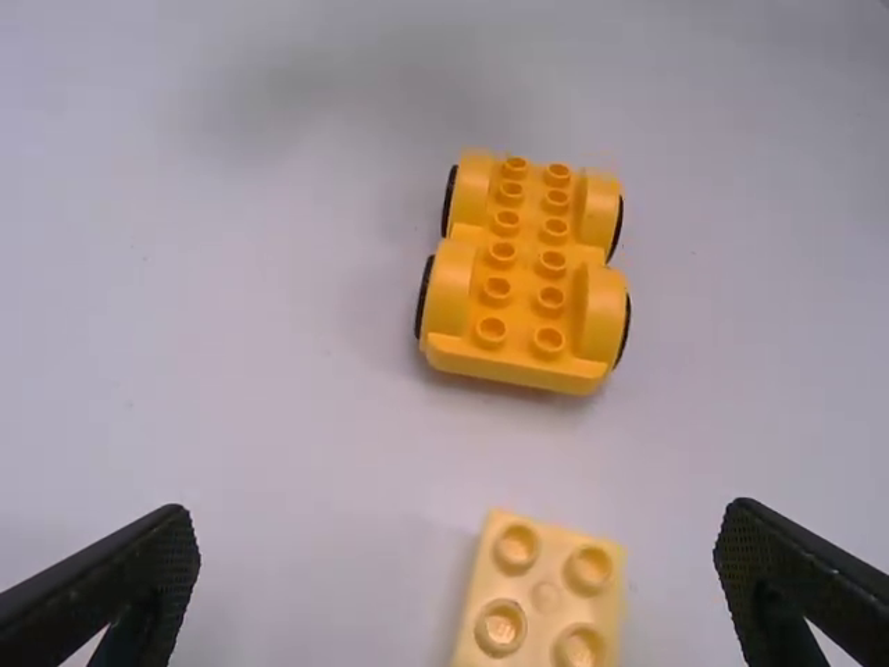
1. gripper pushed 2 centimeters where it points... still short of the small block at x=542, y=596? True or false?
false
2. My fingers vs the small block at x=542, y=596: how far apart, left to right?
1.8 centimeters right
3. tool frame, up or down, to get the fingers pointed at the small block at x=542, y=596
down
